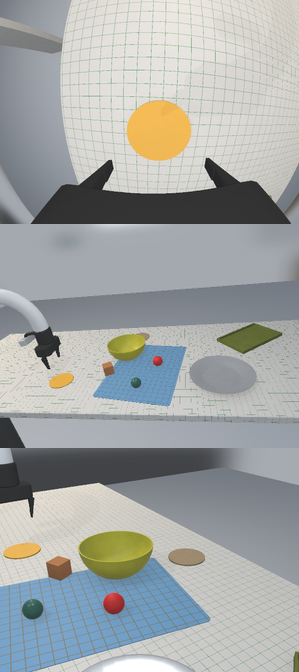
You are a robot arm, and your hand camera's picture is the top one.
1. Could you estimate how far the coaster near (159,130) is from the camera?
about 19.7 cm
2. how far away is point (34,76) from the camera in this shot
about 115.2 cm
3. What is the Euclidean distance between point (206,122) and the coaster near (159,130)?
about 7.6 cm
